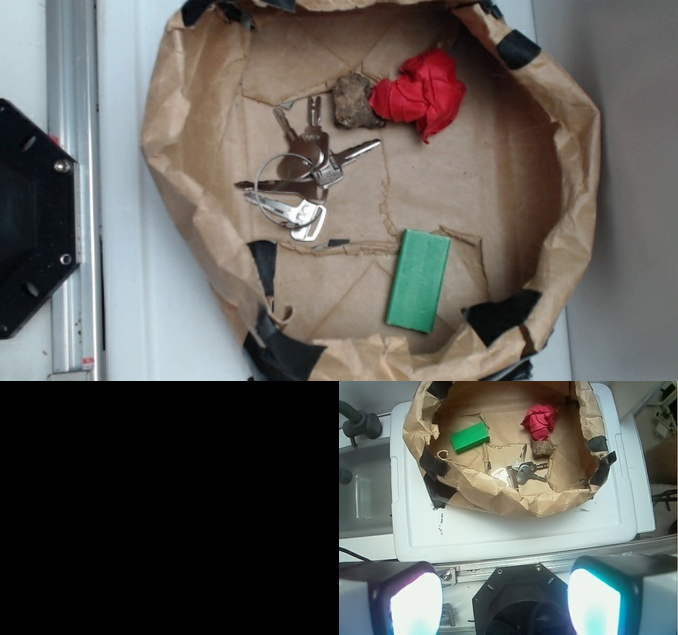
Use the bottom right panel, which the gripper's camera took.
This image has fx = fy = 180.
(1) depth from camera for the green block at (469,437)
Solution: I'd estimate 28.8 centimeters.
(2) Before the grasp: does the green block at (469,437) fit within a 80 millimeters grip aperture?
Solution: yes
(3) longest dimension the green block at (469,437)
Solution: I make the green block at (469,437) about 6.1 centimeters.
